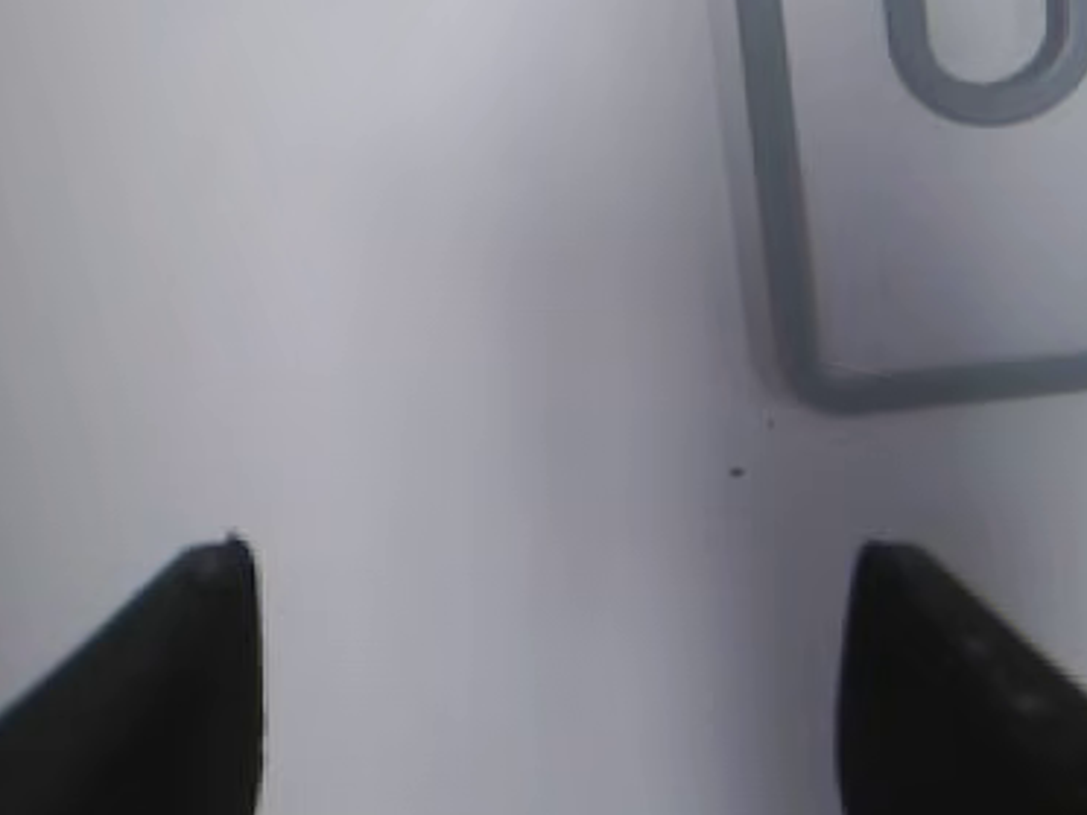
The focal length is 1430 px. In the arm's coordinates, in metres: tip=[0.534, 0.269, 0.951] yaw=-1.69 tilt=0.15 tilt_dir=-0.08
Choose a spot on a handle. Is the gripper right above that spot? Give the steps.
Handle: pixel (1053, 74)
Going straight down, the gripper lands at: (543, 254)
Offset right in the picture ≈ 0.096 m
Offset up in the picture ≈ 0.039 m
Picture right, in the arm's axes = (cos(yaw), sin(yaw)) = (cos(-1.69), sin(-1.69)) = (-0.119, -0.993)
Picture up, in the arm's axes = (-sin(yaw), cos(yaw)) = (0.993, -0.119)
Move = offset right × picture right + offset up × picture up = 0.096 × (-0.119, -0.993) + 0.039 × (0.993, -0.119) = (0.027, -0.100) m
Goal = tip + move = (0.534, 0.269) + (0.027, -0.100) = (0.561, 0.169) m
Distance to move = √(0.027² + (-0.100)²) = 0.104 m
Lined up (within 0.02 m)? 0.104 ≥ 0.02, so no
